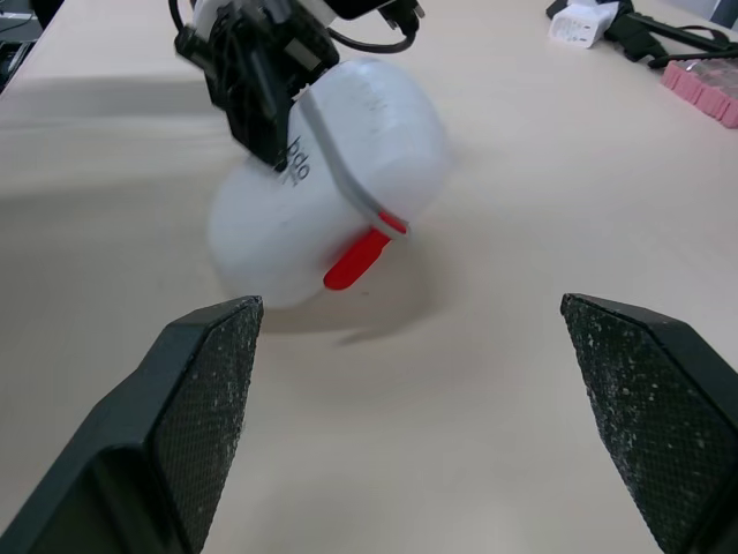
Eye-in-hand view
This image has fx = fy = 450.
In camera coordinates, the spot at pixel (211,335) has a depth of 7cm.
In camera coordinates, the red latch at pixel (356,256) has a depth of 17cm.
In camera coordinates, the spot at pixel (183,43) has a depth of 21cm.
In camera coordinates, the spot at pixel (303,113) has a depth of 17cm.
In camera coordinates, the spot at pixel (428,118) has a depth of 17cm.
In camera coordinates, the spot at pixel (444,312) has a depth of 20cm.
